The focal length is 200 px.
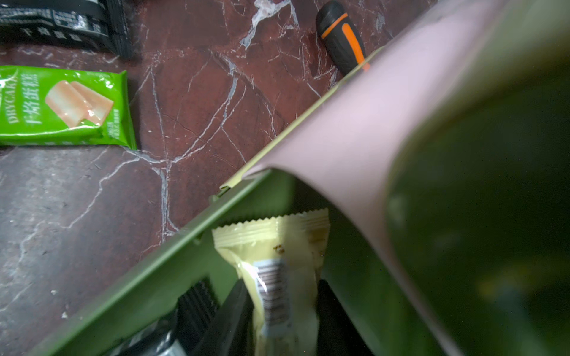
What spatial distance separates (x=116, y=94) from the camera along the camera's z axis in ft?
0.451

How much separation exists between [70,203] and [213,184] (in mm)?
92

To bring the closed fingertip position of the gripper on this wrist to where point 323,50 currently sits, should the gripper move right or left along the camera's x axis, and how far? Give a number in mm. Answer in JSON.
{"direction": "right", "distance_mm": 51}

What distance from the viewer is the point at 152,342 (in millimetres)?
79

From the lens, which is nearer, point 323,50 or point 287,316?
point 287,316

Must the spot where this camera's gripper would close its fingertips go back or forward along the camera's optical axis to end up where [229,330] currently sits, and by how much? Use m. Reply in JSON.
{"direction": "back", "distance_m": 0.031}

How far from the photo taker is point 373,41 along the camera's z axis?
279mm

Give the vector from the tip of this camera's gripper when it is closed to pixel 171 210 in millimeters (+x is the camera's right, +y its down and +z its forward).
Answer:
(-86, -25, 62)

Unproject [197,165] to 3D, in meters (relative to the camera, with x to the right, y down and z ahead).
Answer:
(-0.069, -0.007, 0.168)

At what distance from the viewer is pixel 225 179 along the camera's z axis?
0.578 ft

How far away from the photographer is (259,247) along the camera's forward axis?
0.267 feet

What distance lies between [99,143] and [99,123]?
1.5 cm

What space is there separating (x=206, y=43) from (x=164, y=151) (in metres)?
0.101

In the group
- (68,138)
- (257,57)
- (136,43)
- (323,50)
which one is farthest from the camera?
(323,50)

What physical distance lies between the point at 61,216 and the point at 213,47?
0.548ft

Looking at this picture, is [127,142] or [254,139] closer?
[127,142]

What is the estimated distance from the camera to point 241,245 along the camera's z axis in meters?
0.081

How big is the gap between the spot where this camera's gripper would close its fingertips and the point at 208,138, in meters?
0.129

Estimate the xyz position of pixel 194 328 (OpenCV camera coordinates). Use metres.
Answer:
(-0.037, 0.062, 0.086)

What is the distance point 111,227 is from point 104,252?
0.015 meters

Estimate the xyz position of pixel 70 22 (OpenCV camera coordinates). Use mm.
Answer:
(-135, -92, 129)

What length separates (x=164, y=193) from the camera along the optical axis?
15.6cm

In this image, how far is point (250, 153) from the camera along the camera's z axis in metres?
0.188

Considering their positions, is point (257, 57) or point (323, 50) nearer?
point (257, 57)

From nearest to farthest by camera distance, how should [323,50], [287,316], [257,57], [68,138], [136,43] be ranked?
[287,316] → [68,138] → [136,43] → [257,57] → [323,50]

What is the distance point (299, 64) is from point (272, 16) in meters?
0.054

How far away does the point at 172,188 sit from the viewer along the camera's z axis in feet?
0.521
